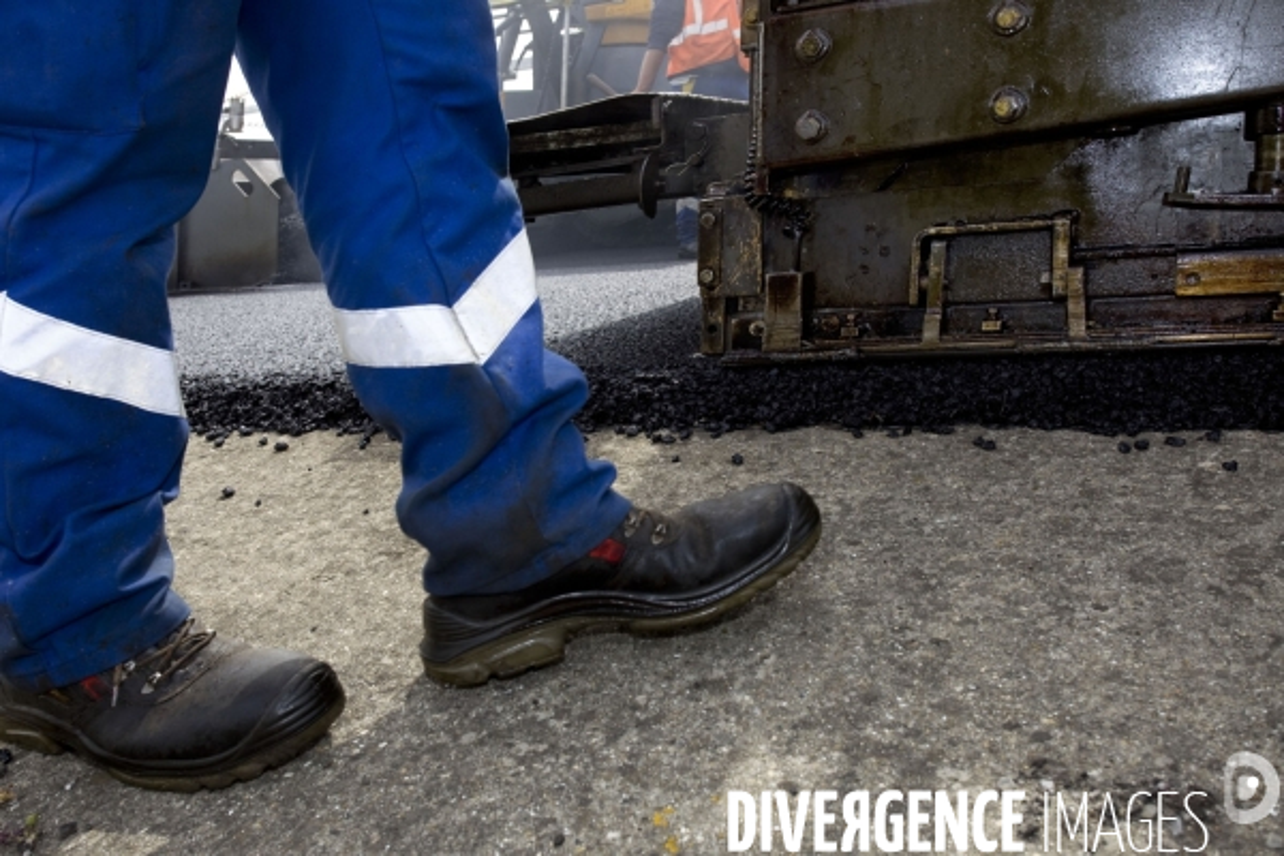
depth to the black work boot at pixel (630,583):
97.2cm
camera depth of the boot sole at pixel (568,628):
96.8cm
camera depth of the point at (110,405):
83.1cm
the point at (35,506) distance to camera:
82.1cm
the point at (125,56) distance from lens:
78.0cm
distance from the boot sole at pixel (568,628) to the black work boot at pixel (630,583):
5.5cm
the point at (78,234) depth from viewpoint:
79.9cm
